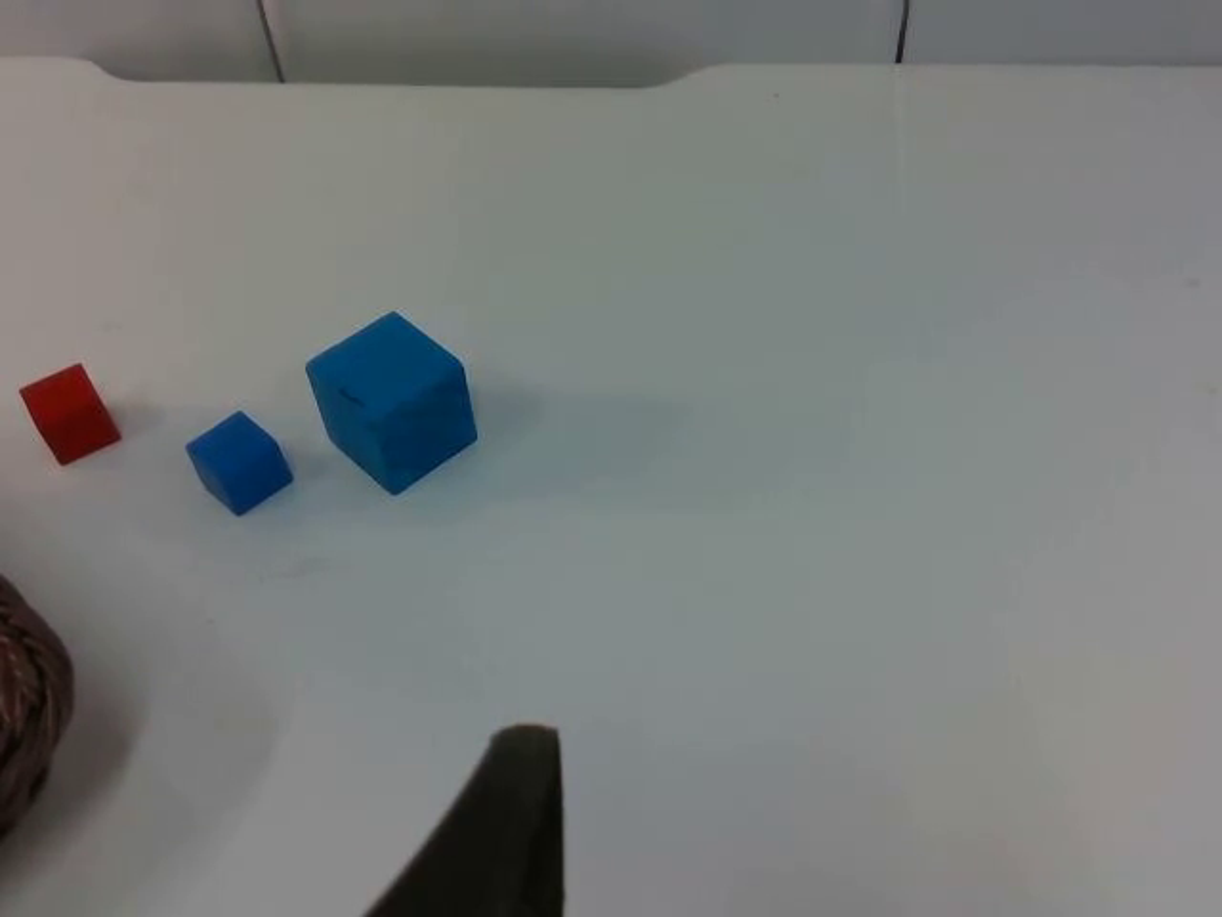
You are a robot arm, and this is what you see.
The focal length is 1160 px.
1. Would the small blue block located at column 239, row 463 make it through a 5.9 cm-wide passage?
yes
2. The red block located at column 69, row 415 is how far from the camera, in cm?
roughly 52.1 cm
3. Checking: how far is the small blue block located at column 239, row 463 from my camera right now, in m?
roughly 0.495 m
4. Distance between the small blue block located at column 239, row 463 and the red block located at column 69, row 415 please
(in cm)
roughly 9.0 cm
